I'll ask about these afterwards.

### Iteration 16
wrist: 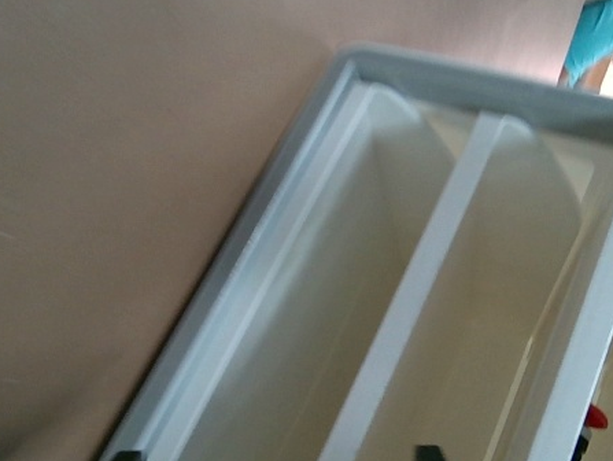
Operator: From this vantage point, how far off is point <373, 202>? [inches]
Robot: The photo places point <373, 202> at a depth of 12.0 inches.
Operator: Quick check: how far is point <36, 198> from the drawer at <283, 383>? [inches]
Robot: Point <36, 198> and the drawer at <283, 383> sit about 6.6 inches from each other.
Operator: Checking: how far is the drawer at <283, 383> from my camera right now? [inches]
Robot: The camera's distance to the drawer at <283, 383> comes out to 11.0 inches.
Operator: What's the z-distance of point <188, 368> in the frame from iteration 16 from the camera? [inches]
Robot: The distance between the lens and point <188, 368> in the frame from iteration 16 is 8.7 inches.

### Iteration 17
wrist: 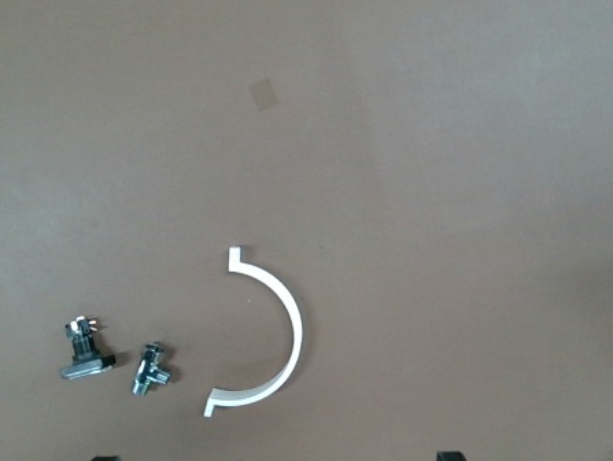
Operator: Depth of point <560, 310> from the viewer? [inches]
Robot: Along the camera's viewing axis, point <560, 310> is 22.8 inches out.
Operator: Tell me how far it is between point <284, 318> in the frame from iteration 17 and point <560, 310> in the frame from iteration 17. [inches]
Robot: The vector from point <284, 318> in the frame from iteration 17 to point <560, 310> in the frame from iteration 17 has a length of 12.1 inches.
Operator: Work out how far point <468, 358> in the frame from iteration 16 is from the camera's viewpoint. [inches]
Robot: Relative to the camera, point <468, 358> in the frame from iteration 16 sits at a depth of 17.9 inches.
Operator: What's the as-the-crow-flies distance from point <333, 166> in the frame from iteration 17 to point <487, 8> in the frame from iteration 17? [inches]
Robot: Point <487, 8> in the frame from iteration 17 lies at a distance from point <333, 166> in the frame from iteration 17 of about 8.9 inches.
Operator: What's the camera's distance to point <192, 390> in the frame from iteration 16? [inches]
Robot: As far as I can tell, point <192, 390> in the frame from iteration 16 is 8.7 inches from the camera.
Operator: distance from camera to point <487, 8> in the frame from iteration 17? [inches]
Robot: As far as I can tell, point <487, 8> in the frame from iteration 17 is 22.1 inches from the camera.
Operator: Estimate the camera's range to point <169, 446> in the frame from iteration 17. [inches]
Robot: The camera depth at point <169, 446> in the frame from iteration 17 is 24.1 inches.
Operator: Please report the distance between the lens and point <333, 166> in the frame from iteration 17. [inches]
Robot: The depth of point <333, 166> in the frame from iteration 17 is 22.9 inches.
